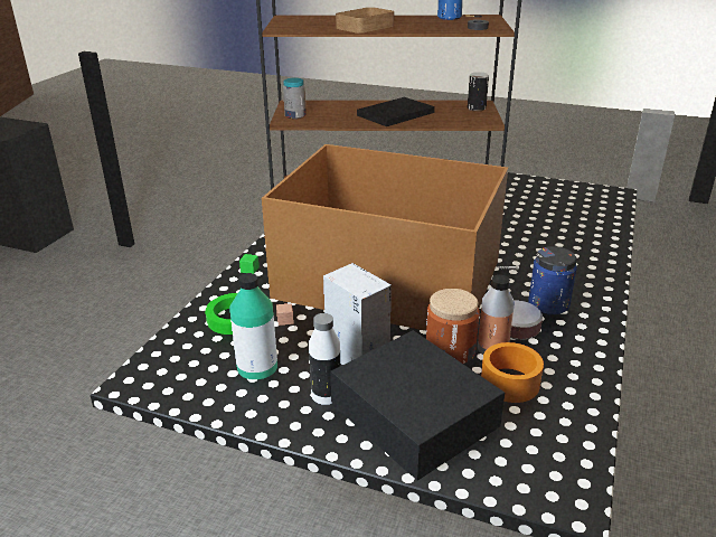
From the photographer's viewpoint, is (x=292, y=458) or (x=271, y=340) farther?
(x=271, y=340)

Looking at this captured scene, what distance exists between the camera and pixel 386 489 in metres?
0.973

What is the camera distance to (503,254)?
1516 mm

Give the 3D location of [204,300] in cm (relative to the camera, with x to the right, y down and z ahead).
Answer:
(-30.7, 6.4, 136.5)

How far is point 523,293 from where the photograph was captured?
54.22 inches

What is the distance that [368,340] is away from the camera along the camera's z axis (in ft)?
3.681

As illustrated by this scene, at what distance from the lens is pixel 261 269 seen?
1.469 metres

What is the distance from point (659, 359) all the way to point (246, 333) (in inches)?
80.25

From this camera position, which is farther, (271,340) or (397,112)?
(397,112)

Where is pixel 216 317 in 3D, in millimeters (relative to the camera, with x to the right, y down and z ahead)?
(-263, 90, 1271)

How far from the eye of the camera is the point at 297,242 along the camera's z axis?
4.189ft

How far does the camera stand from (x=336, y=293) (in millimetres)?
1120

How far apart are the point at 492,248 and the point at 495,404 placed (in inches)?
17.15

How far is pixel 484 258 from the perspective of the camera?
128.7 centimetres

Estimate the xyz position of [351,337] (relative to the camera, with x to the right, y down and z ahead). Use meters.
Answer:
(-0.010, 0.114, 1.129)

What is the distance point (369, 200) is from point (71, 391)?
1.565 meters

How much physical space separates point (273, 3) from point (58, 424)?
1.619 metres

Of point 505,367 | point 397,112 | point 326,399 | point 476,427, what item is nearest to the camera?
point 476,427

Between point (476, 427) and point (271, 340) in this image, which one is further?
point (271, 340)

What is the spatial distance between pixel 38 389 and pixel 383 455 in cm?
192.9

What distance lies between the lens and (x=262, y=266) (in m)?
1.477

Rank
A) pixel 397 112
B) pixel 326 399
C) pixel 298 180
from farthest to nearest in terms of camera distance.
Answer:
1. pixel 397 112
2. pixel 298 180
3. pixel 326 399

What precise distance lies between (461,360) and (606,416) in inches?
9.70
